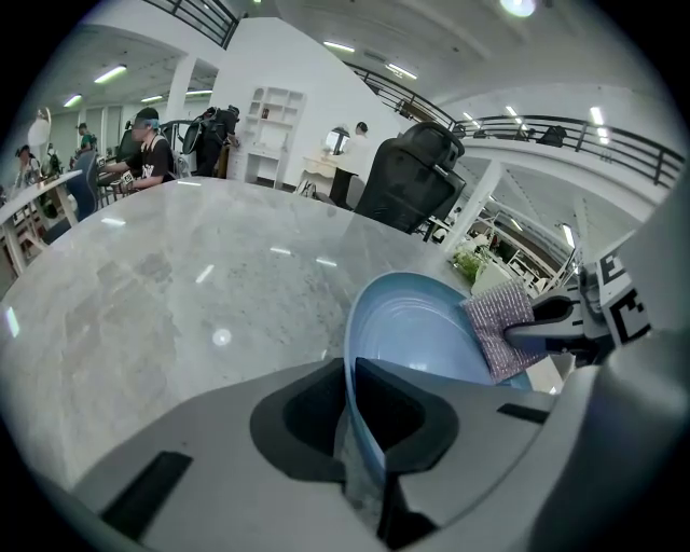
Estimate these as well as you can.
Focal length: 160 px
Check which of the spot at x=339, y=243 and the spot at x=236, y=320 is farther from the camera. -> The spot at x=339, y=243.
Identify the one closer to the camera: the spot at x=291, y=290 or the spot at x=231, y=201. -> The spot at x=291, y=290.
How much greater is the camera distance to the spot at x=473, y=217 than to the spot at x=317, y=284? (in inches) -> 97.5 in.
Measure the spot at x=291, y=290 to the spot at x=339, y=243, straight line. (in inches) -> 5.7 in.
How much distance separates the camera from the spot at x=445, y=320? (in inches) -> 7.8 in.
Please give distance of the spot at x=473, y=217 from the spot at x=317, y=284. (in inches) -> 147.6 in.
